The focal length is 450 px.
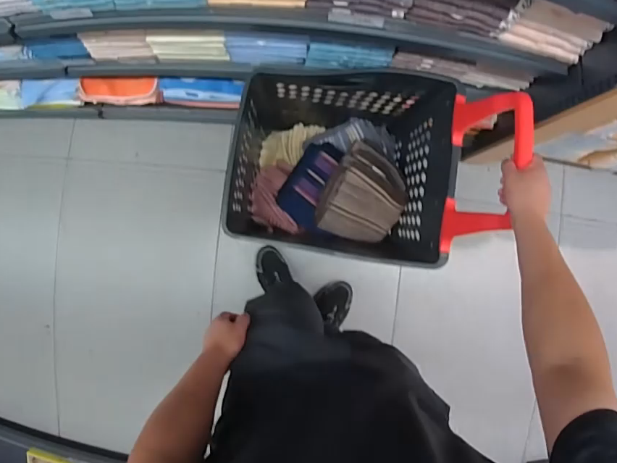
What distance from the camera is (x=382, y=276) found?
149.9cm

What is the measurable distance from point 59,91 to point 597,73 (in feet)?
5.006

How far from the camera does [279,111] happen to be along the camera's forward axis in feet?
4.132

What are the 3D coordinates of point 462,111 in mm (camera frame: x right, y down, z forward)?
(301, -239, 821)

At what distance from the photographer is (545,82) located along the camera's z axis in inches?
38.41

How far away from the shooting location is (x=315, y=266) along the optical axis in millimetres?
1475

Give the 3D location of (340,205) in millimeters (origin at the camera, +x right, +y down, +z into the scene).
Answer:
(79, -63, 1097)

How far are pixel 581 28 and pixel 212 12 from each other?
2.388 feet

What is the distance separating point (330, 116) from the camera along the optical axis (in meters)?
1.261

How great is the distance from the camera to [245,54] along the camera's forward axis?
3.302ft

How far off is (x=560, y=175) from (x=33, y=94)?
2037 millimetres

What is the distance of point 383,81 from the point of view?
952 mm

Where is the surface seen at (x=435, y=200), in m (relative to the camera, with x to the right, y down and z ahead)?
(0.264, -0.064, 0.899)

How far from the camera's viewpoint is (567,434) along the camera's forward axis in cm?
29.8

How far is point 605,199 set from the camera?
5.310ft

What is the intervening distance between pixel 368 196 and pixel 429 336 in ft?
2.384
